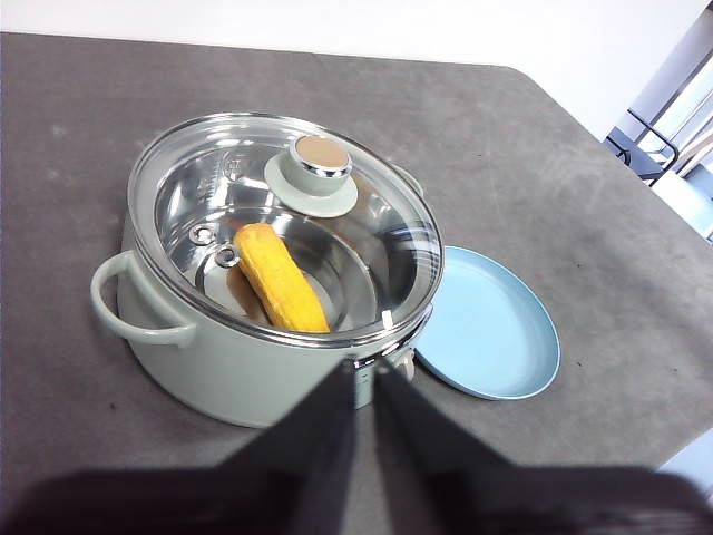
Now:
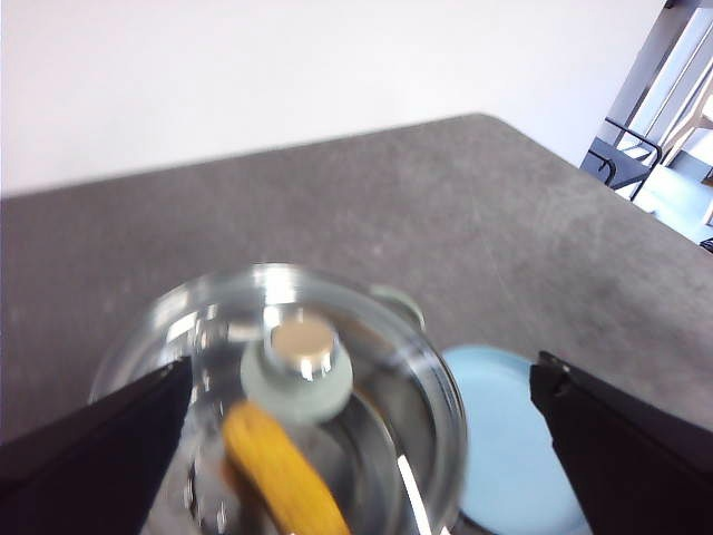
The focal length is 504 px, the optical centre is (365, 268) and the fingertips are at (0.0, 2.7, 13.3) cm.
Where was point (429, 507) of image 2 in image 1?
[395, 314]
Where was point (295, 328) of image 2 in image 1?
[318, 140]
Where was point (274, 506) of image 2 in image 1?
[270, 299]
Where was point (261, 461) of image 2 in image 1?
[265, 265]
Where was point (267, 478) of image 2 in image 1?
[268, 276]
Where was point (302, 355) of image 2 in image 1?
[319, 165]
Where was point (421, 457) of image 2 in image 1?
[397, 294]
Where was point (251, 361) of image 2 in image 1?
[274, 166]
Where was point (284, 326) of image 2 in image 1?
[309, 137]
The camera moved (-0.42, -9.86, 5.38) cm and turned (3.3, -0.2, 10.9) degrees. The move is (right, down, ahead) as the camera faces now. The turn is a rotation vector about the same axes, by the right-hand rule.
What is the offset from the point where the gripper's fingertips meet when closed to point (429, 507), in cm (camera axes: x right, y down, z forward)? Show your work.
In image 1: (395, 314)
Lens distortion: small
Corrected for the turn = (395, 314) rotated by (-3.3, 0.2, -10.9) degrees = (408, 337)
Parallax in y = 337 - 507 = -170 px
Pixels from centre = 337 - 268 = 69 px
Depth = (focal length * move down - pixels from centre * move ahead) / parallax = (504 * (-9.86) - 69 * 5.38) / (-170) = (-4969.44 - 371.22) / (-170) = -5340.66 / (-170) = 31.4 cm
Right of the camera = (x - centre x) * depth / focal length = (429 - 365) * 31.4 / 504 = 4.0 cm
Down from the camera = (y - centre y) * depth / focal length = (507 - 268) * 31.4 / 504 = 14.9 cm
Offset = (right, down, depth) - fingertips = (4.0, 14.9, 31.4) - (0.0, 2.7, 13.3) = (4.0, 12.2, 18.1) cm
Between the fingers? no
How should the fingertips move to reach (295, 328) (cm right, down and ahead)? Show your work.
In image 1: (318, 140)
Lens distortion: small
Corrected for the turn = (318, 140) rotated by (-3.3, 0.2, -10.9) degrees = (300, 181)
Parallax in y = 181 - 328 = -147 px
Pixels from centre = 181 - 268 = -87 px
Depth = (focal length * move down - pixels from centre * move ahead) / parallax = (504 * (-9.86) - (-87) * 5.38) / (-147) = (-4969.44 - (-468.06)) / (-147) = -4501.38 / (-147) = 30.6 cm
Right of the camera = (x - centre x) * depth / focal length = (295 - 365) * 30.6 / 504 = -4.2 cm
Down from the camera = (y - centre y) * depth / focal length = (328 - 268) * 30.6 / 504 = 3.6 cm
Offset = (right, down, depth) - fingertips = (-4.2, 3.6, 30.6) - (0.0, 2.7, 13.3) = (-4.2, 0.9, 17.3) cm
Between the fingers? no
